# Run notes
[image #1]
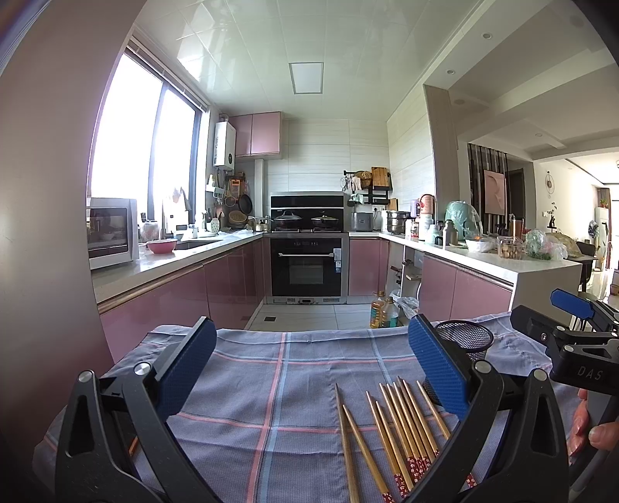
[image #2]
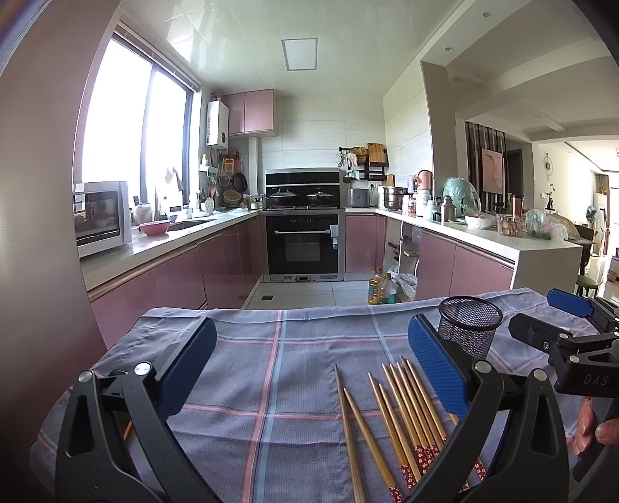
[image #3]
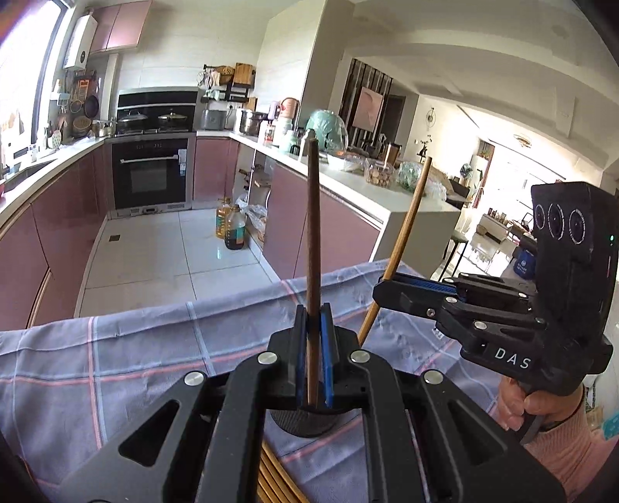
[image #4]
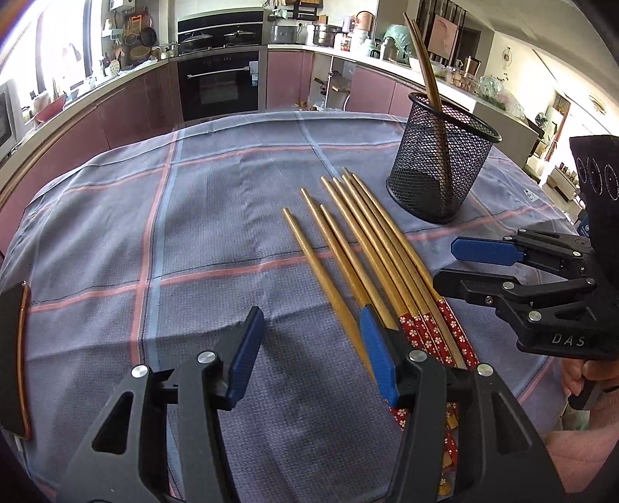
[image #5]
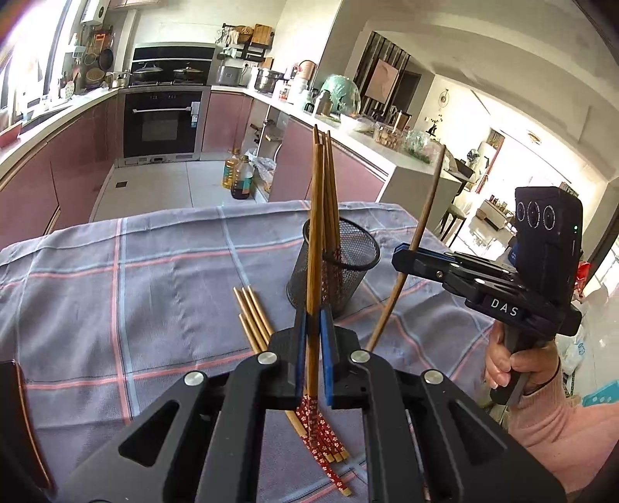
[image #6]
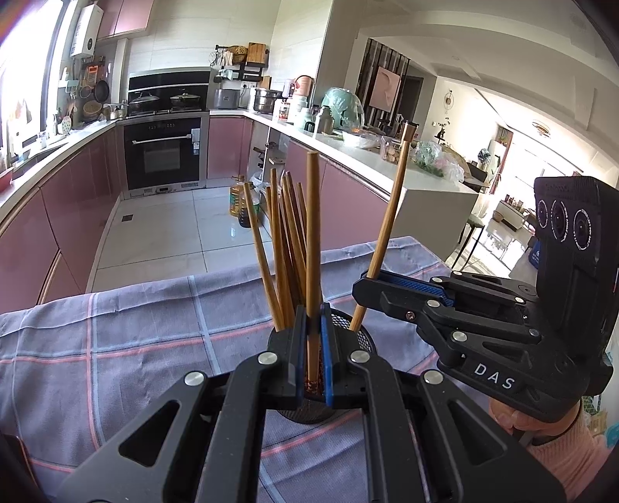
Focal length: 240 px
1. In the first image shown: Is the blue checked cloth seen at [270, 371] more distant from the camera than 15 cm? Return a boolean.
true
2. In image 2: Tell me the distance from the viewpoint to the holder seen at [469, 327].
Roughly 20.8 cm from the viewpoint.
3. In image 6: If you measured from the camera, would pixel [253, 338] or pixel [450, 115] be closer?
Pixel [253, 338], by the look of it.
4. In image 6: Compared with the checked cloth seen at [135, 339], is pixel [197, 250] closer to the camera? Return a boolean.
false
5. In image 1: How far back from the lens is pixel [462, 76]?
About 143.2 cm from the camera.
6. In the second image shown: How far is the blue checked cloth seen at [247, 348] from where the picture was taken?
The camera is 33.9 cm from the blue checked cloth seen at [247, 348].
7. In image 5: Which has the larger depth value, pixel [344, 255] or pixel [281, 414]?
Pixel [344, 255] sits farther back.
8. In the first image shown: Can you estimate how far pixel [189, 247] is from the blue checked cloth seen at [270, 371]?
Around 149.8 cm, point to point.
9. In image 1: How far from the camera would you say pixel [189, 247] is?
That's 157.7 cm.
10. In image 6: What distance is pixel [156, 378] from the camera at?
Roughly 19.3 cm from the viewpoint.
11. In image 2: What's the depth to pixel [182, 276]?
About 92.2 cm.
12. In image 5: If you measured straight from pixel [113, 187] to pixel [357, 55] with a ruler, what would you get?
approx 343.9 cm
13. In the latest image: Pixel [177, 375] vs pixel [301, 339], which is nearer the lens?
Pixel [301, 339] is nearer.
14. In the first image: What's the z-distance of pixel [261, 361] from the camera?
Roughly 36.7 cm from the viewpoint.
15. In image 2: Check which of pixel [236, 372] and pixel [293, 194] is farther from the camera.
Pixel [293, 194] is more distant.
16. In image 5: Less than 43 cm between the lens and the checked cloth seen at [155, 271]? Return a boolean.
true
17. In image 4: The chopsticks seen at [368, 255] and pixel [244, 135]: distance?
~21.0 cm
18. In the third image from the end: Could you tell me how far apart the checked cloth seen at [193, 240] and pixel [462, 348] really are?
The distance is about 19.7 cm.
